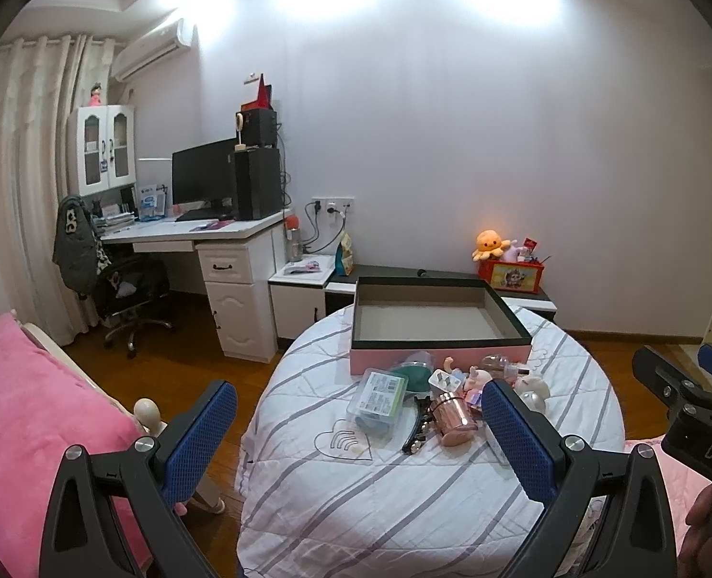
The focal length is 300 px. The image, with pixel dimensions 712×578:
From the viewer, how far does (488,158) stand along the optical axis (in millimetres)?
1355

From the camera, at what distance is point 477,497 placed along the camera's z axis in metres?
0.224

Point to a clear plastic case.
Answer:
[377, 402]

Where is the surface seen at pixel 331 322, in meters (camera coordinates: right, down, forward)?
(-0.046, 0.062, 0.554)

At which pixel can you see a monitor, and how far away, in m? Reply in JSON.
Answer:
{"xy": [206, 176], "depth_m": 1.519}

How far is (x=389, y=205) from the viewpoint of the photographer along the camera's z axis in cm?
156.7

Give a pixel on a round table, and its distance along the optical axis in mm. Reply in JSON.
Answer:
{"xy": [364, 498], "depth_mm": 239}

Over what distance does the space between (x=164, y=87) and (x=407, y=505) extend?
2.588 m

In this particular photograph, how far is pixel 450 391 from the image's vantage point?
1.087 feet

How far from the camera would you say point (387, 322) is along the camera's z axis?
545 mm

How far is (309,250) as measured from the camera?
1.744 meters

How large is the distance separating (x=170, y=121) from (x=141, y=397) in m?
1.843

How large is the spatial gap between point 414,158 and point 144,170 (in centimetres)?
204.0

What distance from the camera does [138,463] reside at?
0.168 ft

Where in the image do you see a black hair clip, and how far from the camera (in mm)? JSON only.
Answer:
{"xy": [419, 429], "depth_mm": 312}

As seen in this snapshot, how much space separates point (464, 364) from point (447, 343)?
0.160ft

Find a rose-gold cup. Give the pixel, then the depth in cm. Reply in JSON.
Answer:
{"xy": [453, 418], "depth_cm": 29.5}

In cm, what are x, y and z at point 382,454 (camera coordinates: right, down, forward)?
(2.9, 18.1, 28.8)

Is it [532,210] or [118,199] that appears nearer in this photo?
[532,210]

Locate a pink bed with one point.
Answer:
(38, 435)

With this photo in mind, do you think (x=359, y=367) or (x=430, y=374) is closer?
(x=430, y=374)

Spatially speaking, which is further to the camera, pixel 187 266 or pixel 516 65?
pixel 187 266

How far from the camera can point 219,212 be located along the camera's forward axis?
5.126 feet
